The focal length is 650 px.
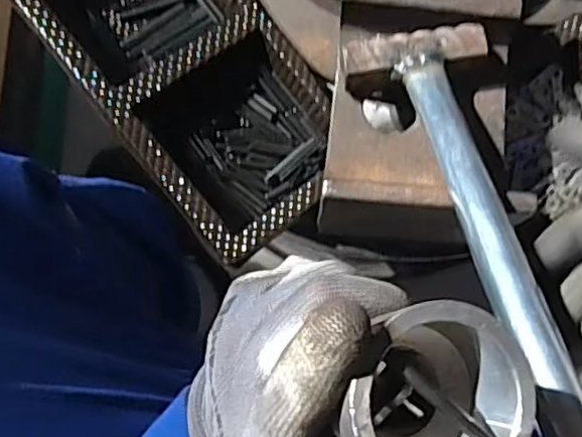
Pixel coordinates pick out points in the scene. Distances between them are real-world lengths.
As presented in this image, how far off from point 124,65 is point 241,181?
100 millimetres

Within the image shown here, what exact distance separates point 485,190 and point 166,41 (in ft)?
0.798

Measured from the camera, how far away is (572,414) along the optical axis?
0.211m

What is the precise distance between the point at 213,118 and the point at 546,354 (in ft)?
0.864

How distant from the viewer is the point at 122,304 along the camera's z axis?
366mm

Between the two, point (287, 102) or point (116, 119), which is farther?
point (287, 102)

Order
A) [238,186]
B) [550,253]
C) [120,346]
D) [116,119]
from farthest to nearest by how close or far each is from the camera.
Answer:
[238,186] → [116,119] → [120,346] → [550,253]

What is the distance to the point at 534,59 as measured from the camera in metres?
0.423

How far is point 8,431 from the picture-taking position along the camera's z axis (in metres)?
0.302

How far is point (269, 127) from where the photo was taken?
0.428m

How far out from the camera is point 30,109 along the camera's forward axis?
631mm

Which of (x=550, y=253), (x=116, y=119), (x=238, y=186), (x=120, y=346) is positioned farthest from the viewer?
(x=238, y=186)

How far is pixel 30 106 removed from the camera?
63.3cm

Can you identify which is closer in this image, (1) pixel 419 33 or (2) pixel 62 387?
(2) pixel 62 387

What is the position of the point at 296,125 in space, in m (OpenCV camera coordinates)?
(0.005, -0.060, 0.427)

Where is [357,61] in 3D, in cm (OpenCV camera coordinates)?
(3.7, -8.4, 35.1)

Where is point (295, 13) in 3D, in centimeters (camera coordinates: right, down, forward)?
(0.4, -13.2, 42.7)

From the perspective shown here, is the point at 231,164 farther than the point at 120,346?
Yes

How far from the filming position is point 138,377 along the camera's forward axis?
0.341 meters

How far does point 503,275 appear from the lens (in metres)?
0.251

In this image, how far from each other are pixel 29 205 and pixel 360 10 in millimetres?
199
